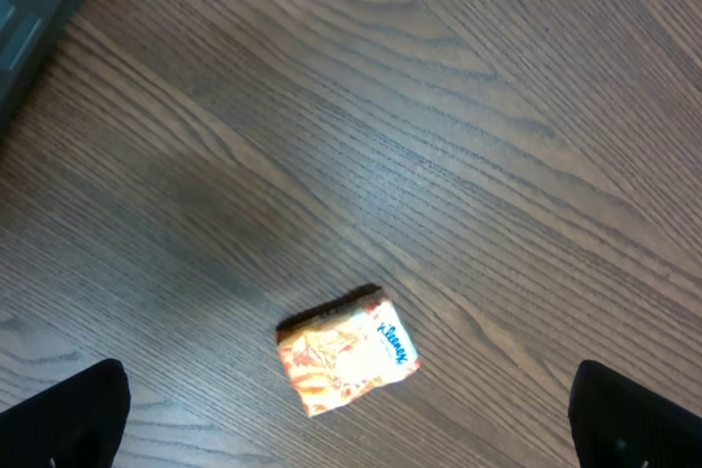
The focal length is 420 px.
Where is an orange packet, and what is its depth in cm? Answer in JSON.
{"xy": [347, 354], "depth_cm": 24.7}
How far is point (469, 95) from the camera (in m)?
0.255
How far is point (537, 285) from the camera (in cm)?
28.8
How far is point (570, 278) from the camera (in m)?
0.291
